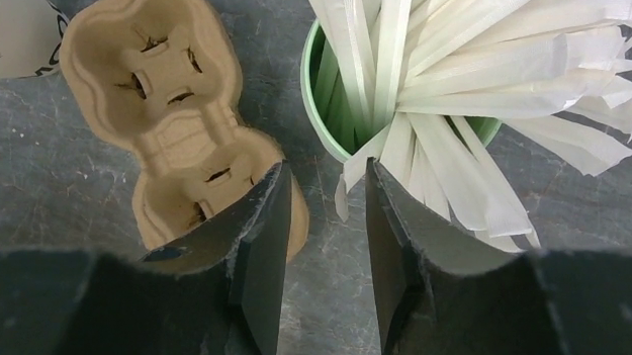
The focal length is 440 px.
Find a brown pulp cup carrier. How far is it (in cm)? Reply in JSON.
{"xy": [148, 59], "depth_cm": 32.8}
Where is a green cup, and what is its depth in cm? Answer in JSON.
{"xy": [342, 146], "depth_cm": 22.0}
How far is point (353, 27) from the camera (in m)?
0.171
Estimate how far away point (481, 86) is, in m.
0.173
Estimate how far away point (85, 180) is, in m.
0.357
